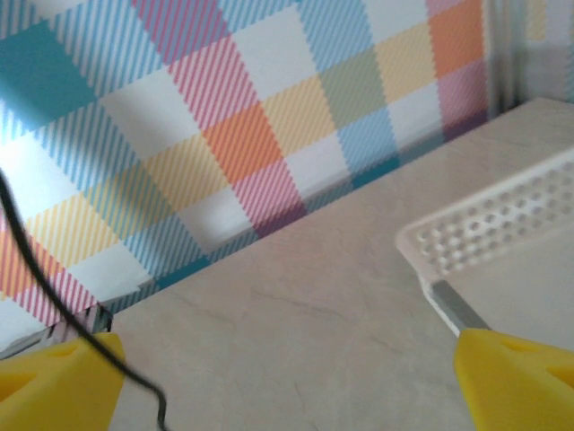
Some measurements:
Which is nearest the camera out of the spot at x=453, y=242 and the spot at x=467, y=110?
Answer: For the spot at x=453, y=242 versus the spot at x=467, y=110, closer to the camera is the spot at x=453, y=242.
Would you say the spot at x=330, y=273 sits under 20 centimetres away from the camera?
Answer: No.
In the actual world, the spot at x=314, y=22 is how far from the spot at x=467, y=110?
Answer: As the crow flies, the spot at x=314, y=22 to the spot at x=467, y=110 is 30.4 centimetres.
